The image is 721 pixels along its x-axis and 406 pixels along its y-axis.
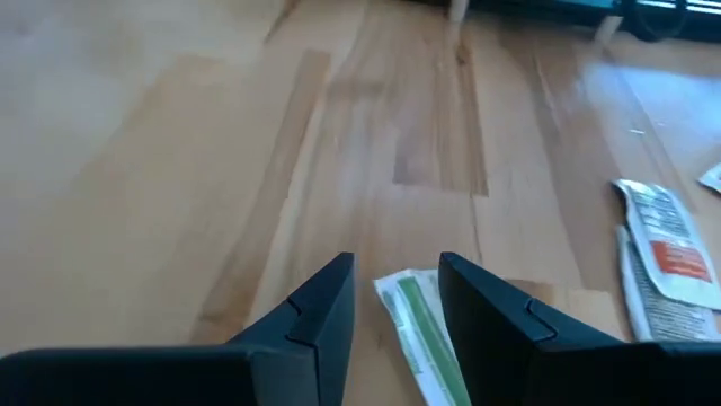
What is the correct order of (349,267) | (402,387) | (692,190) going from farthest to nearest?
(692,190), (402,387), (349,267)

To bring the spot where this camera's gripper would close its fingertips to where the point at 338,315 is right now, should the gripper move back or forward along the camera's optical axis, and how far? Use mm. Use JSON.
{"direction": "back", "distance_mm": 32}

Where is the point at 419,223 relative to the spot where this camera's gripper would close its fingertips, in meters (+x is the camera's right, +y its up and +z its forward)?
(0.011, 0.009, 0.045)

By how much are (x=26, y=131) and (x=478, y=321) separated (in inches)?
8.38

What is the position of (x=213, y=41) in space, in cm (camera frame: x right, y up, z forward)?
(-9.7, 10.1, 22.7)

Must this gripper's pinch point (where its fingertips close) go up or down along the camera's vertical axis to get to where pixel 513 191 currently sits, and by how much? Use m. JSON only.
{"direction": "up", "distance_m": 0.024}

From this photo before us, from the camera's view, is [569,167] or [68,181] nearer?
[68,181]

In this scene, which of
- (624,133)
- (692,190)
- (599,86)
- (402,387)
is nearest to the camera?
(402,387)

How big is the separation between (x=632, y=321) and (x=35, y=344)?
20.4 centimetres

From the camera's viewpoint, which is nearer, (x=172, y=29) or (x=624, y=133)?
(x=624, y=133)

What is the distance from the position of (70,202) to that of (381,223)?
0.127 m

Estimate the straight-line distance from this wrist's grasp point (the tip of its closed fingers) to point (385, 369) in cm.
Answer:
3.7

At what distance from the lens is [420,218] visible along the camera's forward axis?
0.156m

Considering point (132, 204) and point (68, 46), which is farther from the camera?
point (68, 46)

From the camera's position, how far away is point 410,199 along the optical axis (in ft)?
0.532

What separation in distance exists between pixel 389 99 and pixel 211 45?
0.118m

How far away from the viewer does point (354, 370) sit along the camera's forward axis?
11.7 centimetres

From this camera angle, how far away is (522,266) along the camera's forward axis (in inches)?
5.74

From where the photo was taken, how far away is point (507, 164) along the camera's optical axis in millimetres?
181

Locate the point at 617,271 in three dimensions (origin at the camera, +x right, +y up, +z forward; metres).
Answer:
(0.102, -0.028, 0.148)

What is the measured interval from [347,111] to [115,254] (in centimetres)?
12.4

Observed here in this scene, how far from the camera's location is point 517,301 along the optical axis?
0.237 feet

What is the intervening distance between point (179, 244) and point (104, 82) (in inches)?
4.74

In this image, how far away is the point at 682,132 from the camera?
20.8cm

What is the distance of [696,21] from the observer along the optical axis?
26.7 cm

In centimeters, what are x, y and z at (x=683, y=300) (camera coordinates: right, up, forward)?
(12.1, -3.8, 13.9)

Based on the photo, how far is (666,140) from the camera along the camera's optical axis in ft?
0.665
